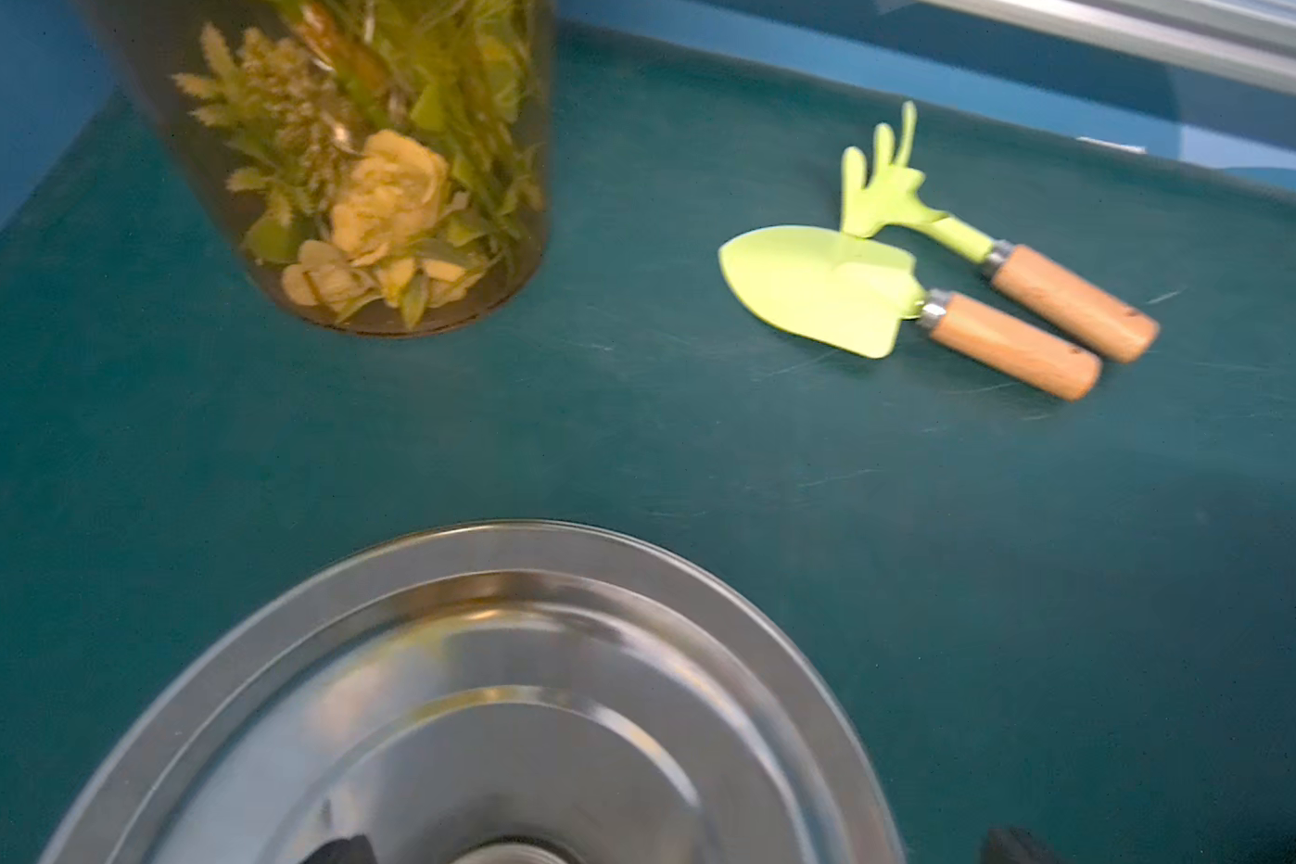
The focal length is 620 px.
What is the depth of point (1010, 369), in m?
0.29
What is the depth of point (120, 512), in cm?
21.9
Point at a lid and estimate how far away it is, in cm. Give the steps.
Pixel: (514, 700)
Edge pixels: (107, 760), (866, 760)
Span in pixels = 866 − 107 = 759 px
Real span ≈ 23.2 cm
Depth = focal length × real span / span in pixels = 620 × 23.2 / 759 = 19.0 cm
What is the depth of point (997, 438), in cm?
28.6
